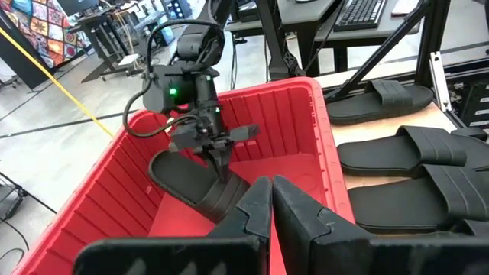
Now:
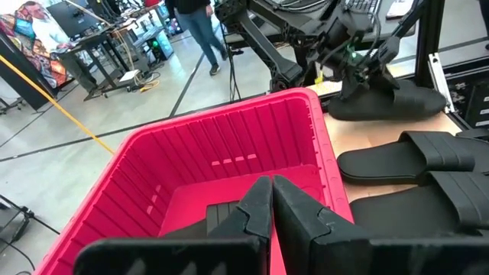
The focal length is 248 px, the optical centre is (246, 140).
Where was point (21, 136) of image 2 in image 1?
[16, 115]
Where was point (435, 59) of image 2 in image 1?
[436, 58]
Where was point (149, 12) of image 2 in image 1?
out of view
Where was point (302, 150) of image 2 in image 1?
[302, 139]
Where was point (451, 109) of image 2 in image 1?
[448, 108]
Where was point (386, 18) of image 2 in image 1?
[392, 15]
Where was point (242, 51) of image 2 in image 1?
[246, 40]
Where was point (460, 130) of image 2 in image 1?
[455, 128]
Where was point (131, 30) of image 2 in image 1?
[133, 13]
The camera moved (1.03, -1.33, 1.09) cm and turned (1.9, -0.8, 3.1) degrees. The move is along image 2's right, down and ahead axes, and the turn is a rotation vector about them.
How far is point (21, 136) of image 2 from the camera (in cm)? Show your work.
Match in image 1: (16, 115)
Lens distortion: small
With the camera's turn undone = (16, 115) rotated by (-1.9, 0.8, -3.1) degrees = (22, 136)
Parallax in x = 22 - 21 = 1 px, too small to triangulate
Estimated depth: about 413.1 cm
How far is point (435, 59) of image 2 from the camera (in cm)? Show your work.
Match in image 1: (436, 58)
Lens distortion: small
With the camera's turn undone = (436, 58) rotated by (-1.9, 0.8, -3.1) degrees = (435, 56)
Parallax in y = 56 - 59 = -3 px, too small to triangulate
Estimated depth: about 63.4 cm
